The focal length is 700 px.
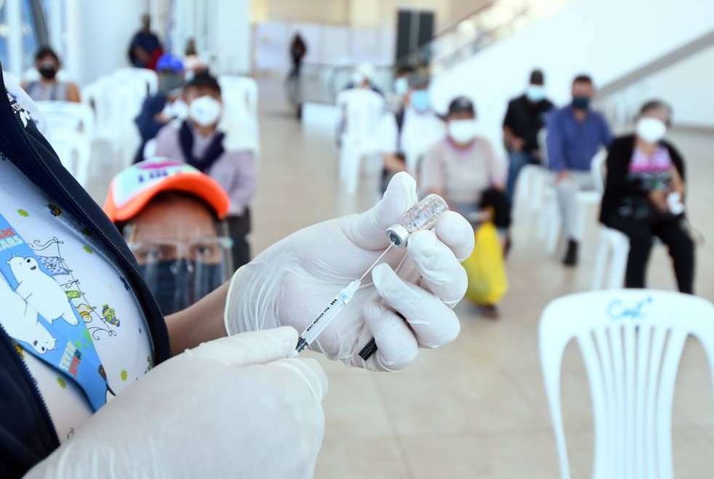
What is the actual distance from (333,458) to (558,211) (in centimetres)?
286

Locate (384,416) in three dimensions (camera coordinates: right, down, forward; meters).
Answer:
(0.10, 0.60, 2.39)

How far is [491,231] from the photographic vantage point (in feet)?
11.0

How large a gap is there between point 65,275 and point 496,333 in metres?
2.73

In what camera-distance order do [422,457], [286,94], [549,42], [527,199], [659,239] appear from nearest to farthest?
[422,457] → [659,239] → [527,199] → [549,42] → [286,94]

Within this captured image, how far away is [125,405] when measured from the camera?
53 centimetres

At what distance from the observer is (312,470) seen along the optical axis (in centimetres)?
60

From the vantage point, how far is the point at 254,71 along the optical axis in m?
16.5

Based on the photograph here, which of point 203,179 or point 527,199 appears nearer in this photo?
point 203,179

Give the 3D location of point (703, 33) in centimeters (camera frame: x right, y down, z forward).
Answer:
(266, -158, 538)

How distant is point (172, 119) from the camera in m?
3.95

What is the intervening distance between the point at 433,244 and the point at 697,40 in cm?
563

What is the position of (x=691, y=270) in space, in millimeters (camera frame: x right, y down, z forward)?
(1587, 148, 3320)

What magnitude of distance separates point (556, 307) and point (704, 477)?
1.01 m

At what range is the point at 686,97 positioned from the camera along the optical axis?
12.5m

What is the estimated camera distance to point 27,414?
1.80ft

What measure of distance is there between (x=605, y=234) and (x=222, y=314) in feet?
10.1

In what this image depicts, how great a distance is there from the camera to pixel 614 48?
6230 mm

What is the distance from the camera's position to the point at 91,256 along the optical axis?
699mm

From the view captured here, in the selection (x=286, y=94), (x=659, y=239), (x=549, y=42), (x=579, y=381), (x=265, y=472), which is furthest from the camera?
(x=286, y=94)

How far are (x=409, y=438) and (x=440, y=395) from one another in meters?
0.35

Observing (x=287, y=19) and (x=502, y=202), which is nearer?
(x=502, y=202)

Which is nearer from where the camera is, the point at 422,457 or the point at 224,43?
the point at 422,457
